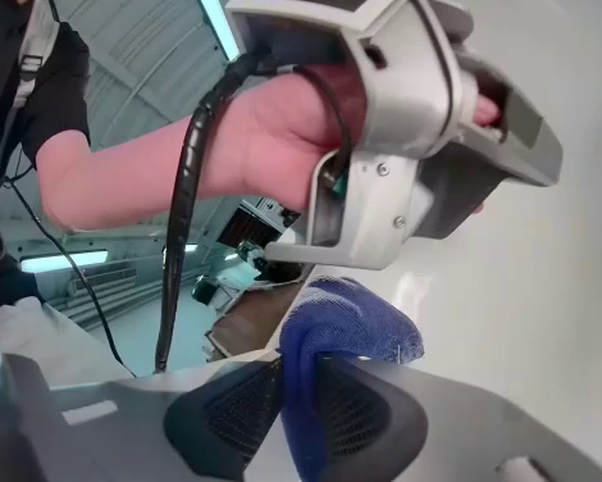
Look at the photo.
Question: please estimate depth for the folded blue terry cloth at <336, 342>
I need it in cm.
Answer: It's 7.8 centimeters away.

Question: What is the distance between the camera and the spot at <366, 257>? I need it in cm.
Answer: It's roughly 9.5 centimeters from the lens.

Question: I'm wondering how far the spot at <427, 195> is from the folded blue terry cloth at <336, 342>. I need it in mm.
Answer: Somewhere around 93 millimeters.

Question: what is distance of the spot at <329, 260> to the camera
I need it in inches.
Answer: I'd say 3.8 inches.

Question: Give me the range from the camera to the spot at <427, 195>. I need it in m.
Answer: The spot at <427, 195> sits about 0.098 meters away.

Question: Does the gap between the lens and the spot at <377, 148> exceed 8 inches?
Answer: No

